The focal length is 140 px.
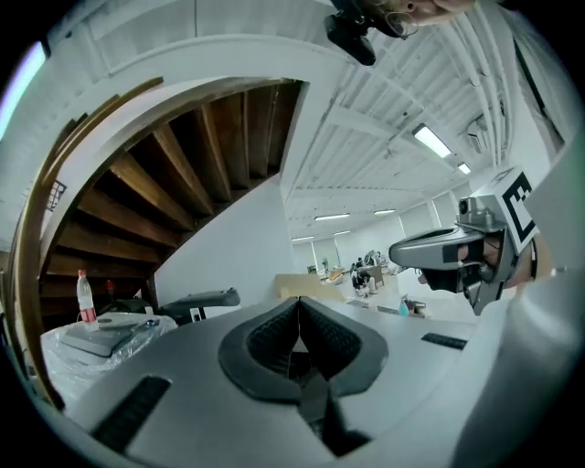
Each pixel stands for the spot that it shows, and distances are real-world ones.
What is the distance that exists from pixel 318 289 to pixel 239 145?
1452 millimetres

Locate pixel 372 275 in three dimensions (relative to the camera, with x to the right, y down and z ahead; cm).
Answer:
(263.4, 150.7, 419.4)

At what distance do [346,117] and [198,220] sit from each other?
192.3 cm

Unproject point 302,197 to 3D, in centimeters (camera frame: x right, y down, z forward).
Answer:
(15.0, -68.7, 277.3)

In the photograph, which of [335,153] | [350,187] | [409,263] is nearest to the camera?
[409,263]

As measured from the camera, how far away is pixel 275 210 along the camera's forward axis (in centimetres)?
183.8

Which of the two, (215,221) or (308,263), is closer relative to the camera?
(215,221)

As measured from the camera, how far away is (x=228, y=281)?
1.437 m

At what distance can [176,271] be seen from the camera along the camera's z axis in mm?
1251

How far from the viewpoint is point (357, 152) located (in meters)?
1.841

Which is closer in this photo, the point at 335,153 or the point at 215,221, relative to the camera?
the point at 215,221

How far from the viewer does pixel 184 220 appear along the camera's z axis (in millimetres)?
1136

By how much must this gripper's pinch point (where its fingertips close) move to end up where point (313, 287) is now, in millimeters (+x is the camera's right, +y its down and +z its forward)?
(169, 492, 1161)

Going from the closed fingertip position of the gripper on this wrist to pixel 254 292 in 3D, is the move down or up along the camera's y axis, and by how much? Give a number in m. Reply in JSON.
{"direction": "down", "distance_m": 0.666}

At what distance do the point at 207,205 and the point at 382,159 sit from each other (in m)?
2.767

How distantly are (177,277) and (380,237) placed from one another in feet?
23.271

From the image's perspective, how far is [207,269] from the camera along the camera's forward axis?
138.3cm

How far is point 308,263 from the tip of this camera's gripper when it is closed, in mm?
6087

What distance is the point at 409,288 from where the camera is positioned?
2.703m

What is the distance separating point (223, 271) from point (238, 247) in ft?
1.093

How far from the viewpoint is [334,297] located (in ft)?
3.673

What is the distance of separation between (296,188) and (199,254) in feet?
6.863

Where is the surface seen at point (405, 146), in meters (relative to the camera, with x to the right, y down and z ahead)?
(1.522, -1.167, 1.411)

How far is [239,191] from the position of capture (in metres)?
1.628

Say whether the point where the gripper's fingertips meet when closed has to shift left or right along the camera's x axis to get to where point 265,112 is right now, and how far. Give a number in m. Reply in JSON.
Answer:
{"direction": "left", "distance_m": 0.239}

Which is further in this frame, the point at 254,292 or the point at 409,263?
the point at 254,292

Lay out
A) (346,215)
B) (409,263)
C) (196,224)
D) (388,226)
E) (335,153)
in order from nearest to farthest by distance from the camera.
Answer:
(409,263) → (196,224) → (335,153) → (346,215) → (388,226)
